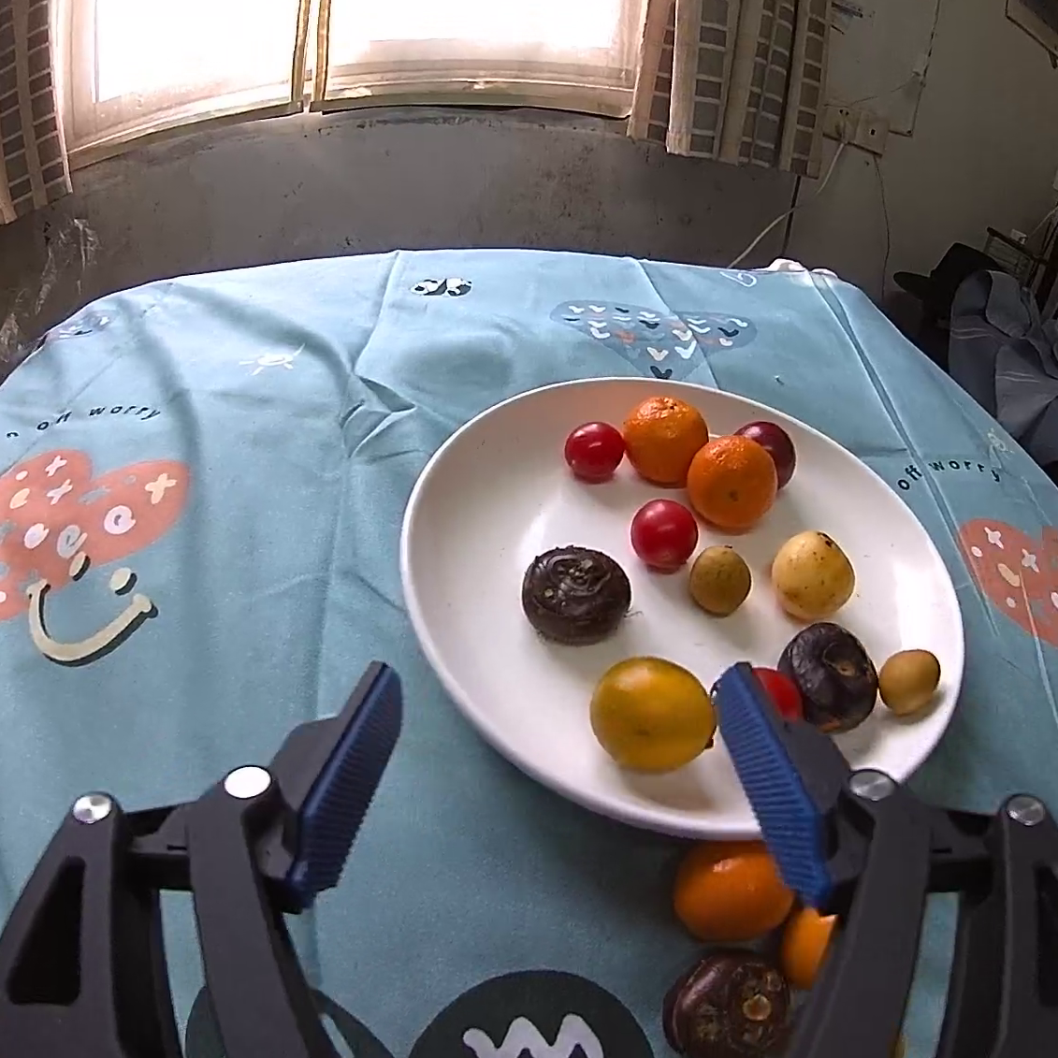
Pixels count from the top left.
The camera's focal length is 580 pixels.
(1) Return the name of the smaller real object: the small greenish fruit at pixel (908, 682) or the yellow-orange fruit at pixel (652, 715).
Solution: small greenish fruit
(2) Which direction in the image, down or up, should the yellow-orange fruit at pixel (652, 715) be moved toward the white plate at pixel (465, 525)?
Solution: up
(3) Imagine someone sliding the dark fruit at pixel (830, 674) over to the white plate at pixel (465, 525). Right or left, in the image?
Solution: left
